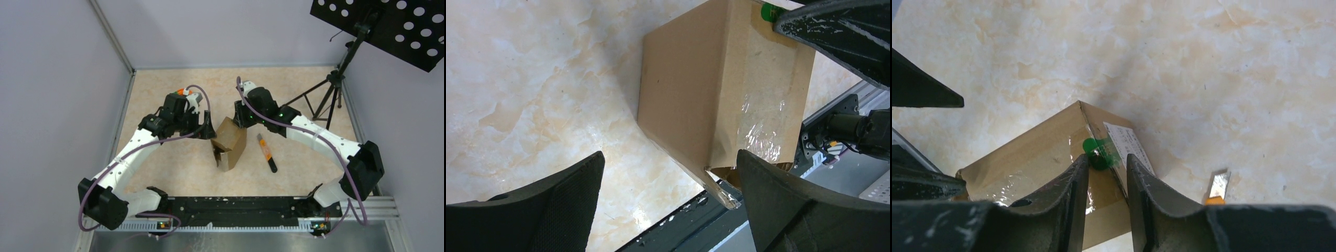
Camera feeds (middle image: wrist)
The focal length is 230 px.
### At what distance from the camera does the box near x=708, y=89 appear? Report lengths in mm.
156

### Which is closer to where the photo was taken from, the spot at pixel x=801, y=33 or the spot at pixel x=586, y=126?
spot at pixel x=801, y=33

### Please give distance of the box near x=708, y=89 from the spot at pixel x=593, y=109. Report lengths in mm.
182

